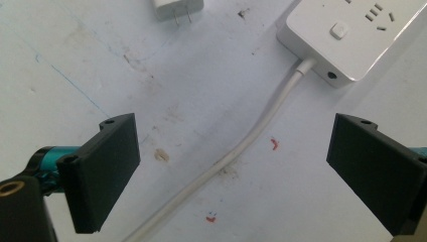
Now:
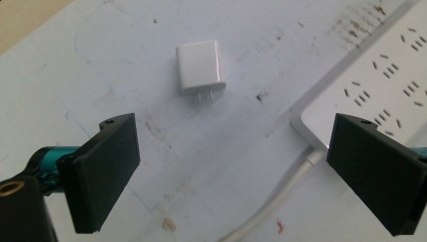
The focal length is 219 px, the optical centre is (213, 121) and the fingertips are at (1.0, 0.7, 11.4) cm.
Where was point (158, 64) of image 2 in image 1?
out of view
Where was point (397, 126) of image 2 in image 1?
[389, 20]
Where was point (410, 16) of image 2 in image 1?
out of view
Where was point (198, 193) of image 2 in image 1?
[188, 120]
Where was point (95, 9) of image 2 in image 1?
out of view
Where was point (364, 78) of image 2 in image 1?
out of view
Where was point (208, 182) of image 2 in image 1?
[197, 108]
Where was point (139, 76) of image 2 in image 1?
[109, 6]
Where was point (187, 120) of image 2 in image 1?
[168, 47]
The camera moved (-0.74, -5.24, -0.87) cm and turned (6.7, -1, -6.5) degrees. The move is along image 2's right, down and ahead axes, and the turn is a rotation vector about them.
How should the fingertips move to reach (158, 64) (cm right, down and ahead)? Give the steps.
Match in image 1: out of view, so can't triangulate
Estimated depth ~ 25.3 cm
Right of the camera = (x - centre x) * depth / focal length = (158 - 213) * 25.3 / 219 = -6.4 cm
Down from the camera = (y - centre y) * depth / focal length = (64 - 121) * 25.3 / 219 = -6.6 cm
From the fingertips = (right, down, depth) - fingertips = (-6.4, -6.6, 25.3) - (1.0, 0.7, 11.4) = (-7.4, -7.3, 13.9) cm
Would closing now pinch that exact spot? no
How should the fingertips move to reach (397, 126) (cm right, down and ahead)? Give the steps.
Match in image 1: (389, 20)
Lens distortion: small
Without the rotation = (389, 20) rotated by (-6.7, 1, 6.5) degrees = (397, 68)
Parallax in y = 68 - 126 = -58 px
Pixels from centre = 68 - 121 = -53 px
Depth = (focal length * move down - pixels from centre * move ahead) / parallax = (219 * (-5.24) - (-53) * (-0.87)) / (-58) = (-1147.56 - 46.11) / (-58) = -1193.67 / (-58) = 20.6 cm
Right of the camera = (x - centre x) * depth / focal length = (397 - 213) * 20.6 / 219 = 17.3 cm
Down from the camera = (y - centre y) * depth / focal length = (126 - 121) * 20.6 / 219 = 0.5 cm
From the fingertips = (right, down, depth) - fingertips = (17.3, 0.5, 20.6) - (1.0, 0.7, 11.4) = (16.3, -0.2, 9.2) cm
Would closing now pinch that exact spot? no
